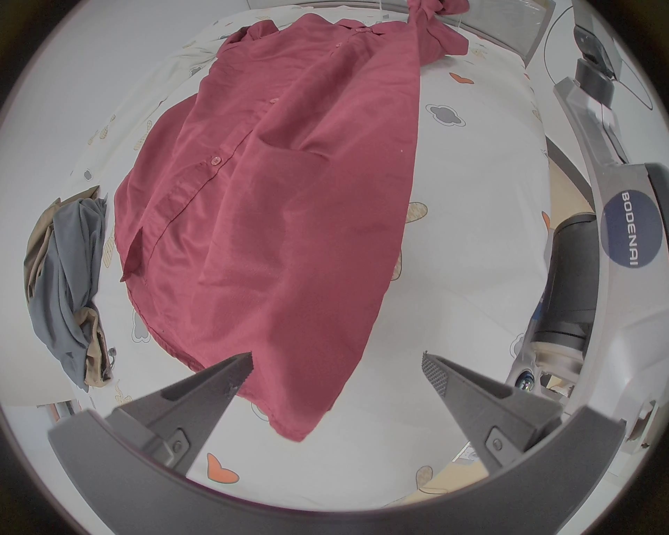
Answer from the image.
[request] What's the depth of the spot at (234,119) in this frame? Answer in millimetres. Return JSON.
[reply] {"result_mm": 167}
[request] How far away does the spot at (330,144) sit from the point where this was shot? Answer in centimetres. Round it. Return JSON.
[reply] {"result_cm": 13}
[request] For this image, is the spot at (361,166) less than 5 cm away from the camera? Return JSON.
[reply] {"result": false}
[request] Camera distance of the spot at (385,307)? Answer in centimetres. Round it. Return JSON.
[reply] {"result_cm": 12}
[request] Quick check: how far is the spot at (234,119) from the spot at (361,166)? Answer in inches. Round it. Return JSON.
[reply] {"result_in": 7}
